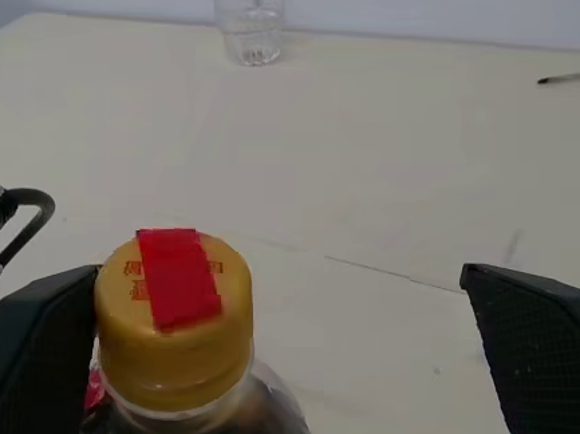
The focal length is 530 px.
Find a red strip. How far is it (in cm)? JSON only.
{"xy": [180, 283], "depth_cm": 8.8}
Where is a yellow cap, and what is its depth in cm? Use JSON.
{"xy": [180, 370], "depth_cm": 8.4}
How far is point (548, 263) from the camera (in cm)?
35.9
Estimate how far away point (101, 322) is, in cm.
8.7
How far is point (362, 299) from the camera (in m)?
0.352
